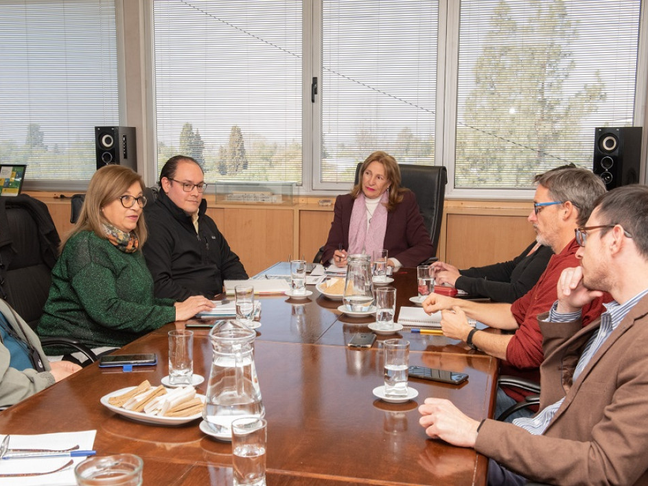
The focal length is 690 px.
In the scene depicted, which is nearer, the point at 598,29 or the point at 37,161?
the point at 598,29

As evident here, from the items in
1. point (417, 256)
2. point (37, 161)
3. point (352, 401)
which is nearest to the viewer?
point (352, 401)

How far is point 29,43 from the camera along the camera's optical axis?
21.0 feet

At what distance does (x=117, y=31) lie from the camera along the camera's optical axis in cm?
617

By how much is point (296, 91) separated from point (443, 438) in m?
4.95

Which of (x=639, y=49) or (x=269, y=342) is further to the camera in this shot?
(x=639, y=49)

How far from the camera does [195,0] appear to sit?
607cm

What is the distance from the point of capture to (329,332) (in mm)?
2253

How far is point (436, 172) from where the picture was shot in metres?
4.67

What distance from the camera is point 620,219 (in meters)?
1.55

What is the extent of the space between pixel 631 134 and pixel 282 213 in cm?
270

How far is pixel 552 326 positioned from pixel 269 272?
1826 mm

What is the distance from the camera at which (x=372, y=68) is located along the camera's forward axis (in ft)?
19.2

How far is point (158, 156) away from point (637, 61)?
410 centimetres

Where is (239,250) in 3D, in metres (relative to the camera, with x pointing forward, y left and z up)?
(5.79, 0.71, -0.06)

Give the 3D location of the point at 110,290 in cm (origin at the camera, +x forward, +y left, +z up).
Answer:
(256, 80, -18)

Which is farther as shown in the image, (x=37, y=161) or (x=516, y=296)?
(x=37, y=161)

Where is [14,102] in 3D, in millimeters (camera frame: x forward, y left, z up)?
(6537, 2984, 1355)

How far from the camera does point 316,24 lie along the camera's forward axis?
5.86m

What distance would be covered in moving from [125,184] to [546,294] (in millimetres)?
1639

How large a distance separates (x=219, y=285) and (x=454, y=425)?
2.32m

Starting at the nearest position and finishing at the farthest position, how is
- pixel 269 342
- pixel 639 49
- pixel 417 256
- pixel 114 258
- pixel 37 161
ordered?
pixel 269 342, pixel 114 258, pixel 417 256, pixel 639 49, pixel 37 161

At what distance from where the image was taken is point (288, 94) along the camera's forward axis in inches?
237
